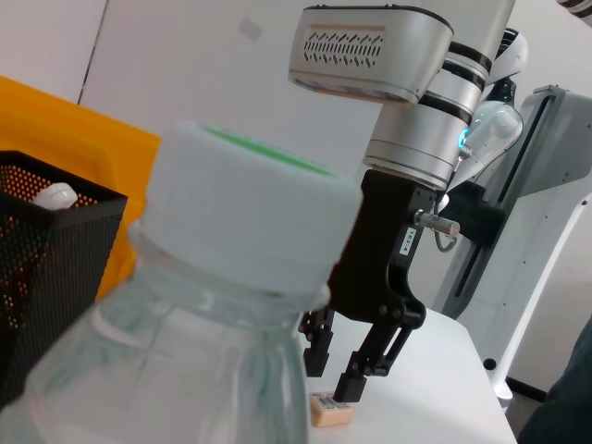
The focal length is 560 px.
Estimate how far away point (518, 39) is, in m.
1.941
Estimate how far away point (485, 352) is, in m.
2.037
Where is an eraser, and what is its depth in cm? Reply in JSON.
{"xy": [330, 410], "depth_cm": 36.4}
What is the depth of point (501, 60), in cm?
194.8
